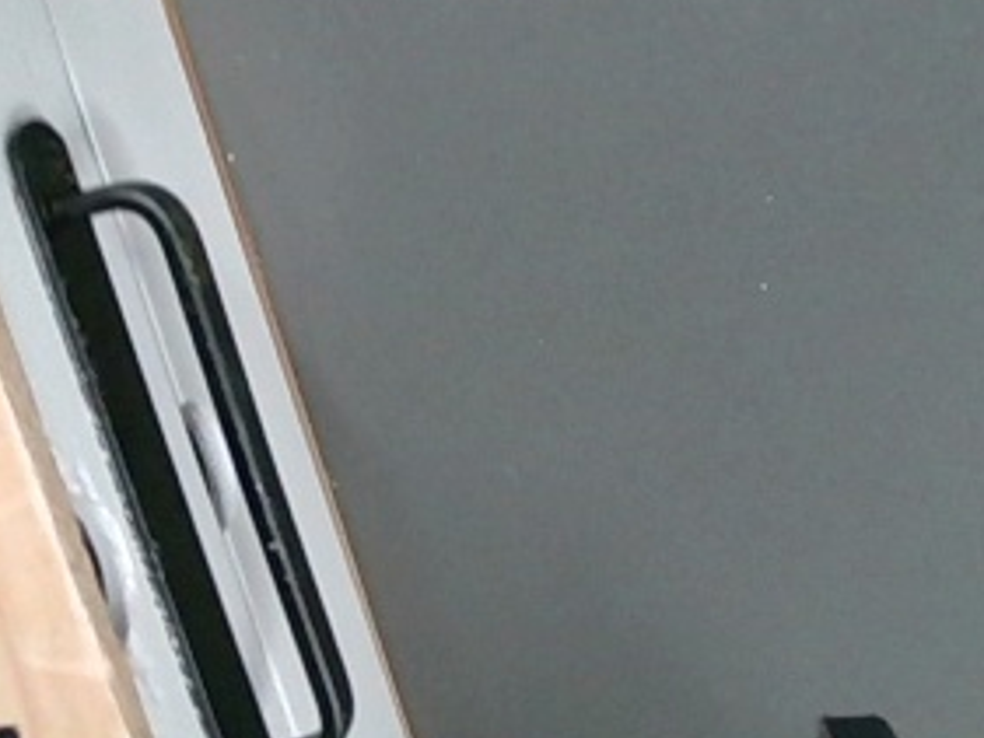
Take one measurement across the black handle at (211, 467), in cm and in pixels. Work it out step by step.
True size ≈ 3.7 cm
Edge pixels: (132, 495), (267, 448)
Size in pixels = √((267 − 132)² + (495 − 448)²) = 143 px
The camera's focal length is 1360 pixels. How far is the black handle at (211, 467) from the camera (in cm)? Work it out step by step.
Depth = focal length × true size ÷ size in pixels = 1360 × 3.7 ÷ 143 = 35.2 cm
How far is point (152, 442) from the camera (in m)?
0.361
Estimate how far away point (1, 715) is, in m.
0.313
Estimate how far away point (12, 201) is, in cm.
32.9
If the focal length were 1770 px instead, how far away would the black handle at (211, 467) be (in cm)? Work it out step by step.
Depth = focal length × true size ÷ size in pixels = 1770 × 3.7 ÷ 143 = 45.8 cm
